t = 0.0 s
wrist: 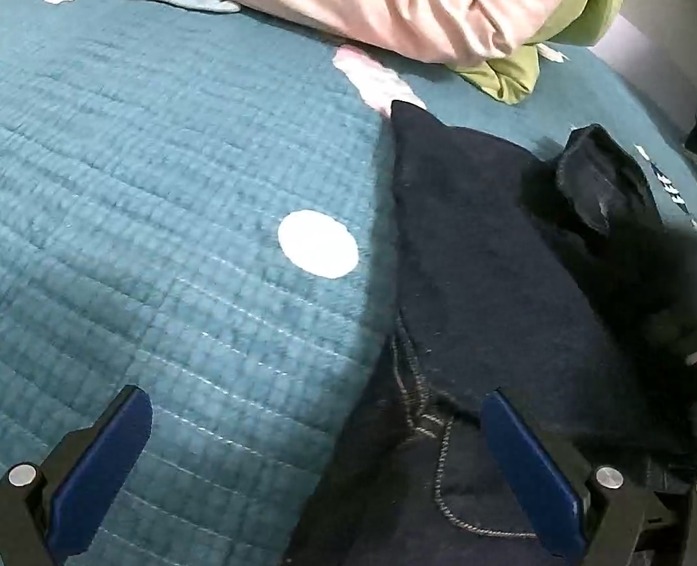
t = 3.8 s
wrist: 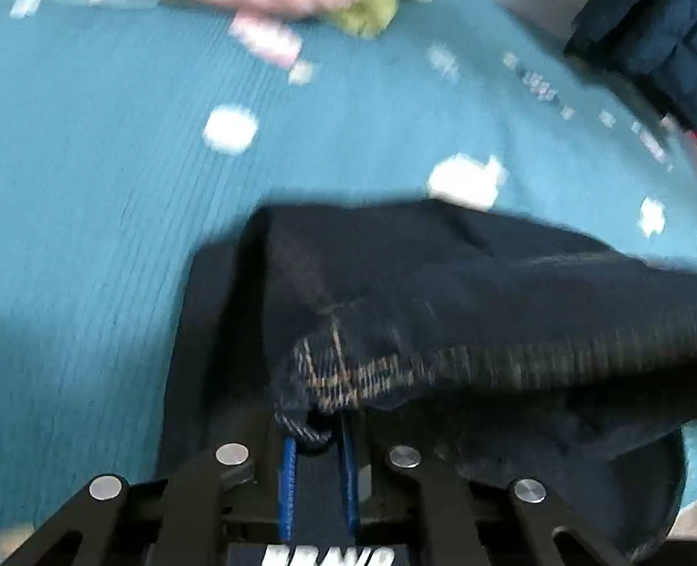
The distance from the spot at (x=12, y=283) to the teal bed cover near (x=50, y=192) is 7.4 cm.
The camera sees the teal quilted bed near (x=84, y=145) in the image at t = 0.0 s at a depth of 19.4 cm.
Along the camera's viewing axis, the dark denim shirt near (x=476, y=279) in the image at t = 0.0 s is 20.7 cm out.
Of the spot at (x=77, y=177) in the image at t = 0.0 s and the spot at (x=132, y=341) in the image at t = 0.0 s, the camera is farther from the spot at (x=77, y=177) in the image at t = 0.0 s.
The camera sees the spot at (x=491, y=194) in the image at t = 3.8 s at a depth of 41.1 cm.
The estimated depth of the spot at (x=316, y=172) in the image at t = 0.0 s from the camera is 24.2 cm.
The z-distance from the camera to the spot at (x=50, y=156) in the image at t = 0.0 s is 18.3 cm.
